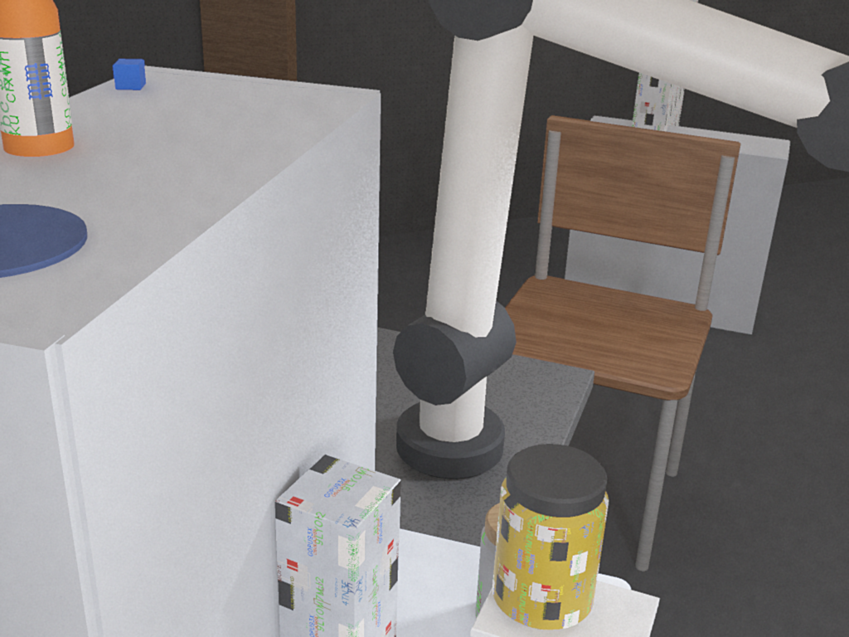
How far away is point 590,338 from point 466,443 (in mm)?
1056

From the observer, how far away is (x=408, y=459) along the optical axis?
114.3 centimetres

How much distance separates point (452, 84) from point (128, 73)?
11.86 inches

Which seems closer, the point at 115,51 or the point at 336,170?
the point at 336,170

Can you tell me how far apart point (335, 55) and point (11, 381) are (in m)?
3.12

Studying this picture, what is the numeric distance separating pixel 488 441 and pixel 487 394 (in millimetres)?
165

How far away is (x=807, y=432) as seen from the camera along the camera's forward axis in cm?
269.2

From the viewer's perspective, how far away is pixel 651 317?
7.356ft

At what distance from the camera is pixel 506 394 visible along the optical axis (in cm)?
130.1

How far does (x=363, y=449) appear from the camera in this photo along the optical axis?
1.00m

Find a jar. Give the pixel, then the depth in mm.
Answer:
(550,536), 658 mm

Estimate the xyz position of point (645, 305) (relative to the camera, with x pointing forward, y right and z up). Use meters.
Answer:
(2.294, 0.506, 0.029)

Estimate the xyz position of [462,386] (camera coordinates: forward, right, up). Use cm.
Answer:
(106.7, 4.0, -7.3)

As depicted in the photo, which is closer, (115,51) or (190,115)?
(190,115)

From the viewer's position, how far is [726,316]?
10.466ft

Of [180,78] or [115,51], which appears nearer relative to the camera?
[180,78]

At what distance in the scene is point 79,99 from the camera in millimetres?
825

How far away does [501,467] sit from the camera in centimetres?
115.5
